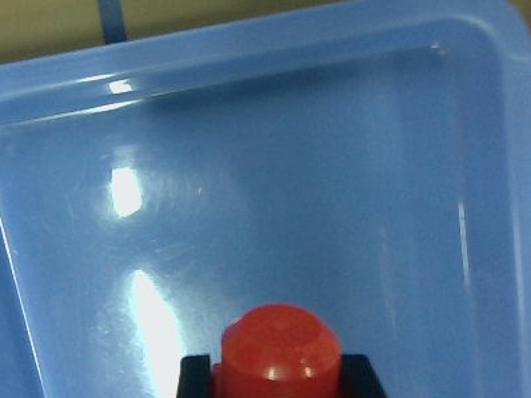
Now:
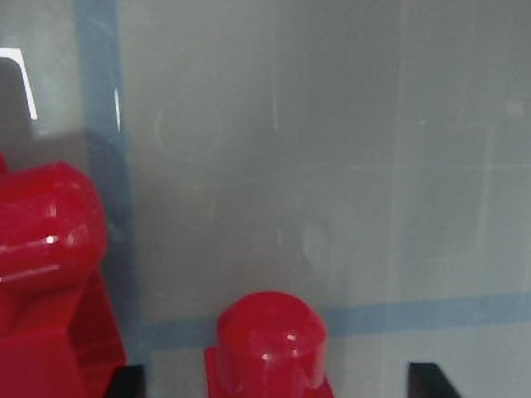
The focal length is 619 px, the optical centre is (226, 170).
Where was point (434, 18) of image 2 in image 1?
out of view
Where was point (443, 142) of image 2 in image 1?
out of view
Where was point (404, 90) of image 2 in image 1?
out of view
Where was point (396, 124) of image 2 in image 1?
out of view
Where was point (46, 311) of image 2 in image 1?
out of view
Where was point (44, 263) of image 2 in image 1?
out of view
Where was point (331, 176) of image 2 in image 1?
out of view
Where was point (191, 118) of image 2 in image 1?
out of view
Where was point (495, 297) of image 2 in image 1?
out of view
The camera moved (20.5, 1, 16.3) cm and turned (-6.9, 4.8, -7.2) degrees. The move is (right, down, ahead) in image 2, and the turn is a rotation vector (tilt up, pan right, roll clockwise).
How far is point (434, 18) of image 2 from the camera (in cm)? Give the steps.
Match in image 1: out of view, so can't triangulate
Depth ≈ 15.2 cm
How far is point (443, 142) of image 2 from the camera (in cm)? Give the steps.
Match in image 1: out of view, so can't triangulate
Depth ≈ 16.3 cm
